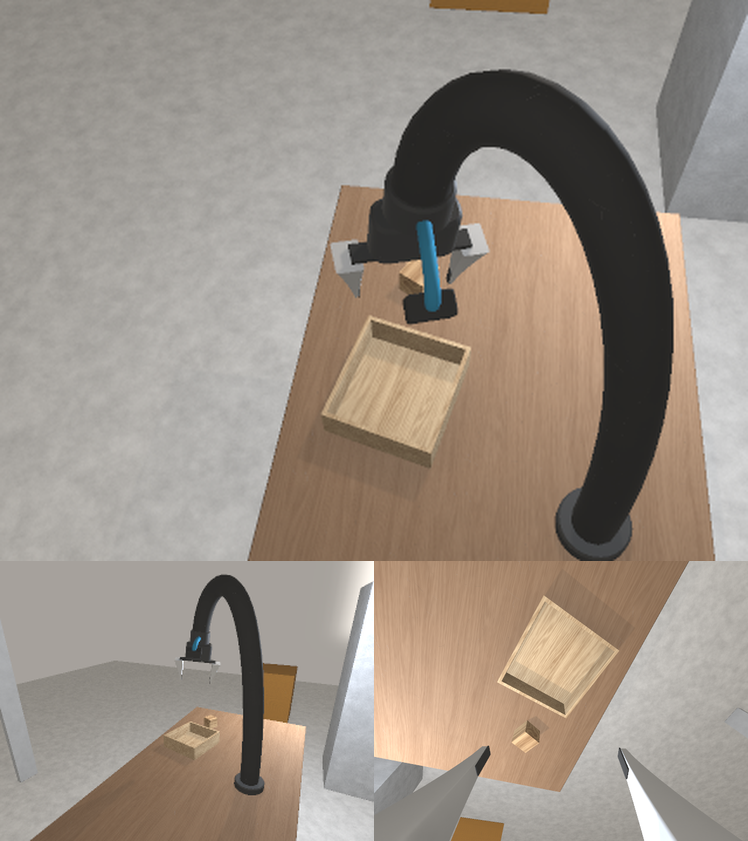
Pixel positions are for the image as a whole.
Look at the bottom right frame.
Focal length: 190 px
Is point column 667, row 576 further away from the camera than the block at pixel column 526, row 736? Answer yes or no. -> no
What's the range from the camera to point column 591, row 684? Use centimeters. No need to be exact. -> 35 centimeters
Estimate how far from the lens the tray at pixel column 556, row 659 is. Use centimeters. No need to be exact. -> 37 centimeters
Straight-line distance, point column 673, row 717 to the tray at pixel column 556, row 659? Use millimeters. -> 1430 millimeters
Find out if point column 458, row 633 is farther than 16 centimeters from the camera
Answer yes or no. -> yes
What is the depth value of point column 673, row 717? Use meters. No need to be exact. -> 1.47 meters
